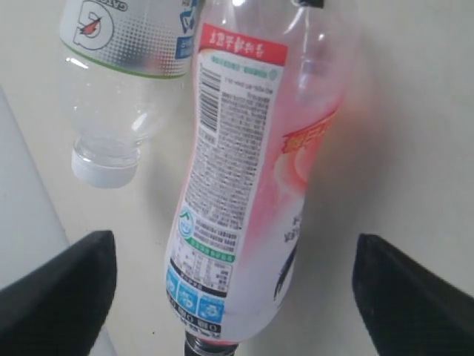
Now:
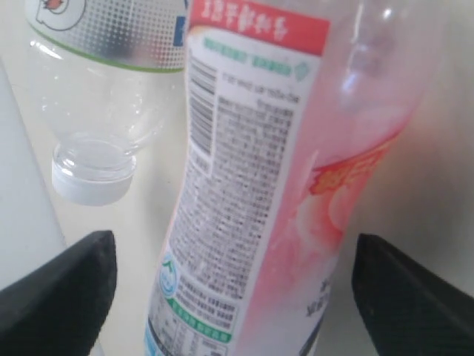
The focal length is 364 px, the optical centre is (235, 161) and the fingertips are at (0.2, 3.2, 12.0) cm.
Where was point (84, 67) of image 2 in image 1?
[110, 76]
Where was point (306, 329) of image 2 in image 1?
[285, 253]
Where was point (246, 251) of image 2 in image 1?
[242, 195]
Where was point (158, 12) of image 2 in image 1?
[164, 35]
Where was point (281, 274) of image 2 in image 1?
[266, 210]
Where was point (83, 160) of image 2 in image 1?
[99, 150]
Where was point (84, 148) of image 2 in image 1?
[99, 141]
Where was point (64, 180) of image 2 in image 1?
[84, 166]
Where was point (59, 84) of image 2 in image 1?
[89, 90]
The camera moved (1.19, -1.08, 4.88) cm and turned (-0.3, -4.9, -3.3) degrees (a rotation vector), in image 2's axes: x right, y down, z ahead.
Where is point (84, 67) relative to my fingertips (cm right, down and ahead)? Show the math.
Same point in image 1: (110, 76)
Lens distortion: small
With the camera's turn undone = (110, 76) rotated by (0.3, 4.9, 3.3) degrees = (149, 70)
Parallax in x = 149 - 84 = 65 px
Pixels from centre = 149 - 235 = -86 px
Depth = (focal length × move right - pixels from centre × move ahead) / parallax = (364 × 1.19 - (-86) × 4.88) / 65 = (433.16 - (-419.68)) / 65 = 852.84 / 65 = 13.1 cm
Right of the camera = (x - centre x) × depth / focal length = (84 - 235) × 13.1 / 364 = -5.4 cm
Down from the camera = (y - centre y) × depth / focal length = (67 - 161) × 13.1 / 364 = -3.4 cm
From the fingertips = (right, down, depth) - fingertips = (-5.4, -3.4, 13.1) - (0.2, 3.2, 12.0) = (-5.6, -6.6, 1.1) cm
If I closed now, would that point be between the fingertips? no
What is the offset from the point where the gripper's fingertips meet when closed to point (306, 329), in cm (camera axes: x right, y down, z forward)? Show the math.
Same point in image 1: (285, 253)
Lens distortion: small
With the camera's turn undone = (285, 253) rotated by (0.3, 4.9, 3.3) degrees = (312, 256)
Parallax in y = 256 - 329 = -73 px
Pixels from centre = 256 - 161 = 95 px
Depth = (focal length × move down - pixels from centre × move ahead) / parallax = (364 × (-1.08) - 95 × 4.88) / (-73) = (-393.12 - 463.6) / (-73) = -856.72 / (-73) = 11.7 cm
Right of the camera = (x - centre x) × depth / focal length = (306 - 235) × 11.7 / 364 = 2.3 cm
Down from the camera = (y - centre y) × depth / focal length = (329 - 161) × 11.7 / 364 = 5.4 cm
From the fingertips = (right, down, depth) - fingertips = (2.3, 5.4, 11.7) - (0.2, 3.2, 12.0) = (2.1, 2.2, -0.3) cm
If I closed now, would that point be between the fingertips? no
